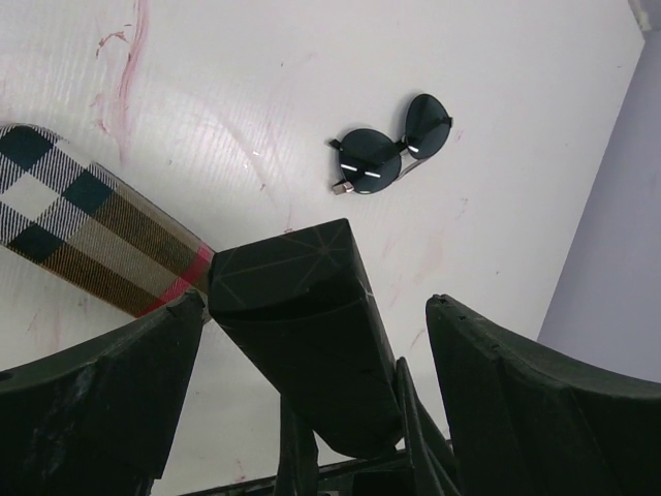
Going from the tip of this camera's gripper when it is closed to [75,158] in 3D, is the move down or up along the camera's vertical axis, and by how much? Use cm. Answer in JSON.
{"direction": "up", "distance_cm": 6.7}

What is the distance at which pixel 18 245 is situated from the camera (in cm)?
20.1

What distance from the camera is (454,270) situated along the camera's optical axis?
1.627 feet

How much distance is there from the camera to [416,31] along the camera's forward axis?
36.3 centimetres

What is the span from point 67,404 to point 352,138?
0.300 metres

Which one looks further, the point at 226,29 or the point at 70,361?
the point at 226,29

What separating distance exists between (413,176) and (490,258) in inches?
7.96

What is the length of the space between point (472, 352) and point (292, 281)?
5.4 cm

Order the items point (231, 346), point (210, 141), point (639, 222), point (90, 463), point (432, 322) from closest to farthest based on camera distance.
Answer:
point (90, 463)
point (432, 322)
point (210, 141)
point (231, 346)
point (639, 222)

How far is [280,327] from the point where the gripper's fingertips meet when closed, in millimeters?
28

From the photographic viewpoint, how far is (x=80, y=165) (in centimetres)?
20.4

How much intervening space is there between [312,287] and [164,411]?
0.182 ft

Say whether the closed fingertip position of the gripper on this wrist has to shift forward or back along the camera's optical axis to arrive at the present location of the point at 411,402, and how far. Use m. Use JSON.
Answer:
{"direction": "forward", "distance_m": 0.040}

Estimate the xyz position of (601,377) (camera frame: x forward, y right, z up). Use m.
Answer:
(0.074, 0.050, -0.023)

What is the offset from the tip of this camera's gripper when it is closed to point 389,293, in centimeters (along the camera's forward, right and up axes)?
(28.3, 6.7, -2.5)

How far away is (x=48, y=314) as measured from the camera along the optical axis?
0.796 ft

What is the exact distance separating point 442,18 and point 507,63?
4.91 inches

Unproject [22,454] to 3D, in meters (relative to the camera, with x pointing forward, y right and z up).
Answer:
(0.063, -0.049, -0.032)

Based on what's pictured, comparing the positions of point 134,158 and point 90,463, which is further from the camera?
point 134,158

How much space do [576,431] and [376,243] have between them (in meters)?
0.341

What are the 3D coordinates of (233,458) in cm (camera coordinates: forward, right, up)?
(35.9, -8.9, -18.3)

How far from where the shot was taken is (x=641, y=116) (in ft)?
2.233

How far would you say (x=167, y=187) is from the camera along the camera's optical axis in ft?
0.874

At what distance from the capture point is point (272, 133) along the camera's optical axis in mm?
302

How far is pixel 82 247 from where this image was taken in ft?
0.698

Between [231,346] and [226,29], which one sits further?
[231,346]

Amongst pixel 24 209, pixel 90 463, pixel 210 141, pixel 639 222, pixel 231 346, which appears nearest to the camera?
pixel 90 463
